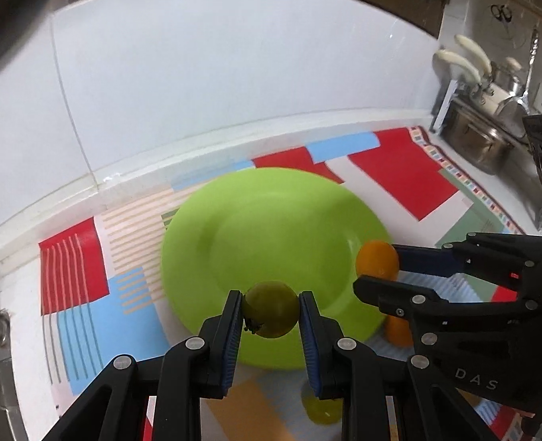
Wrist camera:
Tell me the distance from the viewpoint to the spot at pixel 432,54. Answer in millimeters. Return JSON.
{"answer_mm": 348}
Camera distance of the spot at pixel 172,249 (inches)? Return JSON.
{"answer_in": 8.0}
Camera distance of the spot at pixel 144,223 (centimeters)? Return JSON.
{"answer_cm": 23.6}
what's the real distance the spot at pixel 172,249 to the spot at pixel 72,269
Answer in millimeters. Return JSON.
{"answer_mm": 122}
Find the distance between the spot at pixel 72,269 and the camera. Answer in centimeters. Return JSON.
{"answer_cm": 18.9}
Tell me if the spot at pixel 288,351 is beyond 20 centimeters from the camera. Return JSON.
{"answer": false}
